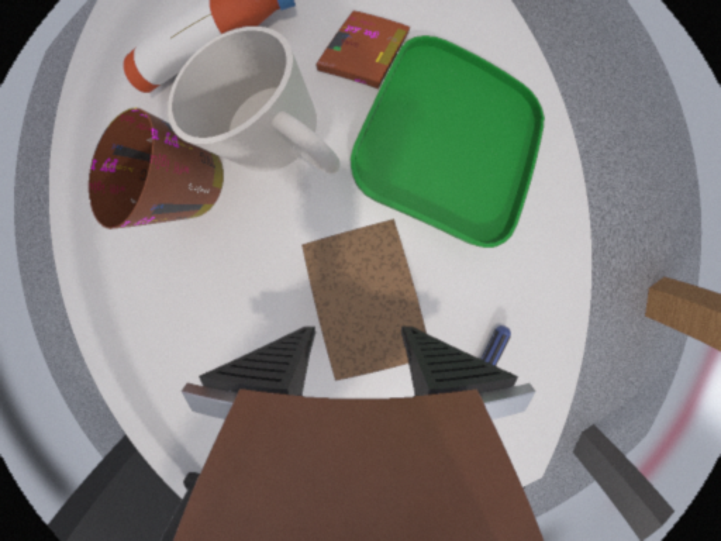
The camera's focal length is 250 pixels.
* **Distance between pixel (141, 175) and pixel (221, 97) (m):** 0.084
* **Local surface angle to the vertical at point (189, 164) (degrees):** 3
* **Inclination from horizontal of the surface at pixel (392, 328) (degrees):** 19
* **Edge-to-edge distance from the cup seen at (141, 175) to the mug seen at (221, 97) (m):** 0.006
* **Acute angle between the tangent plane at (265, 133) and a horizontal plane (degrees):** 90
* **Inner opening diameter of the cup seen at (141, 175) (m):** 0.068
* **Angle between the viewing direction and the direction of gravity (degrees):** 10
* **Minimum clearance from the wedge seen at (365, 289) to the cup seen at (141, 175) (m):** 0.078
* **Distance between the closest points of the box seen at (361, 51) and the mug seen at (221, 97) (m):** 0.022
